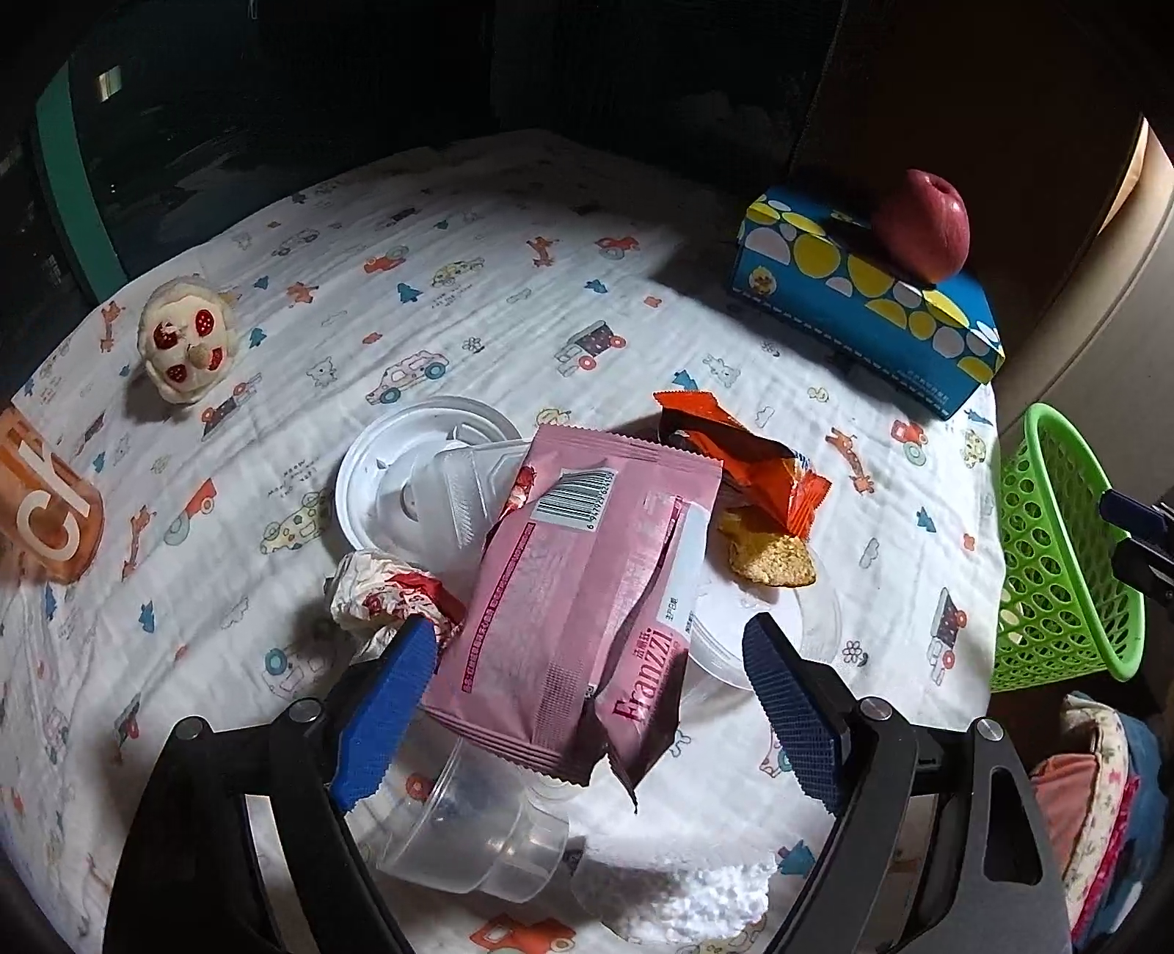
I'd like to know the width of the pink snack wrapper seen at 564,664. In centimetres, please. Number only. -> 6.7
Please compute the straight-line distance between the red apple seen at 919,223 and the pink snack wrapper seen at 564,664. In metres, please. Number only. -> 0.334
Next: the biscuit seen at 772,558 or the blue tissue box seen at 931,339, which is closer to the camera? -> biscuit
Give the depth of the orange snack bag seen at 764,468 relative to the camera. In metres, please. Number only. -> 0.185
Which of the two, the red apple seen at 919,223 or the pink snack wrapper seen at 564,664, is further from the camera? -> red apple
